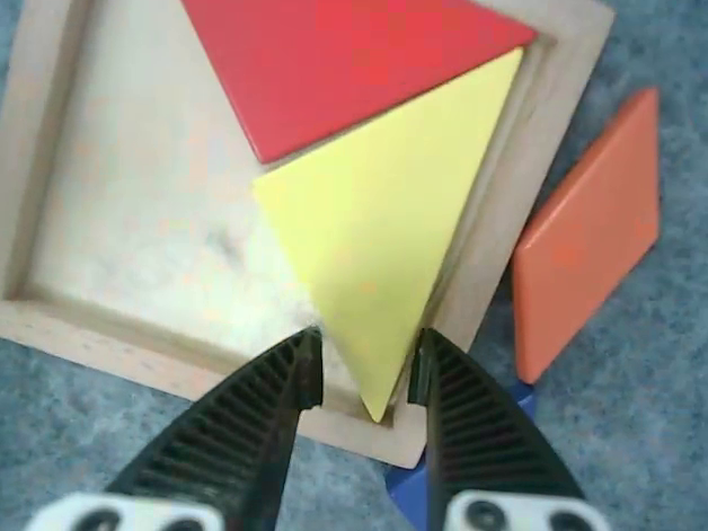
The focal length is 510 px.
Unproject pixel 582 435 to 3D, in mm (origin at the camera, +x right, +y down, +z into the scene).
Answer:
(64, 48, 147)

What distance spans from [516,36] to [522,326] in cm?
6.8

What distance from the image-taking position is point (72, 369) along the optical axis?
14.1 centimetres

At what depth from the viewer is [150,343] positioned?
13.4 cm

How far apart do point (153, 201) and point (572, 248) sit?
0.105 m

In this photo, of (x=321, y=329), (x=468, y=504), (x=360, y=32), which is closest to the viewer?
(x=468, y=504)

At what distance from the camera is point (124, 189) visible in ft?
0.425

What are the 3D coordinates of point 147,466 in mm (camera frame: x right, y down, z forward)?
(-33, 32, 83)

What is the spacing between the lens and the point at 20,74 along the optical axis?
119mm

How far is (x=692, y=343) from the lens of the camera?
14.0cm

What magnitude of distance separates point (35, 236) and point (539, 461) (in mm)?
127

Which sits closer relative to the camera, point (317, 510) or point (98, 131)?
point (98, 131)

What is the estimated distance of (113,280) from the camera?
0.442 feet

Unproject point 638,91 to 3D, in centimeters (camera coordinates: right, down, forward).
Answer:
(6.8, -4.1, 12.3)

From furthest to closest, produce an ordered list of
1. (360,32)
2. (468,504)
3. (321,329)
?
(321,329), (360,32), (468,504)

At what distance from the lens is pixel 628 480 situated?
0.493ft

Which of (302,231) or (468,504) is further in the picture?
(302,231)

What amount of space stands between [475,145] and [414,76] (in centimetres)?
2.1

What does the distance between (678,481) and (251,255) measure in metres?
0.138

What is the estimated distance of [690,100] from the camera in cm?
12.6

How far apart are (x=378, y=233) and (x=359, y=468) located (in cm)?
7.1

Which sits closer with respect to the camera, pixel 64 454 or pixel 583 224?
pixel 583 224

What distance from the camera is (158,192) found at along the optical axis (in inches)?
5.10
